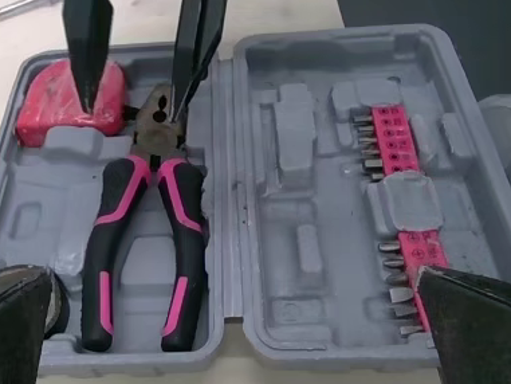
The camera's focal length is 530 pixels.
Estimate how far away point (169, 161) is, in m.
0.256
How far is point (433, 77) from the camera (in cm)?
28.0
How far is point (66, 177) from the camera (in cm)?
26.9
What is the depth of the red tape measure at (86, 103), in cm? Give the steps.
Real size ≈ 5.7 cm
Endpoints: (23, 103), (125, 103)
Size in the image = 125 − 23 = 102 px
Depth = focal length × real size / size in the image = 530 × 5.7 / 102 = 29.6 cm
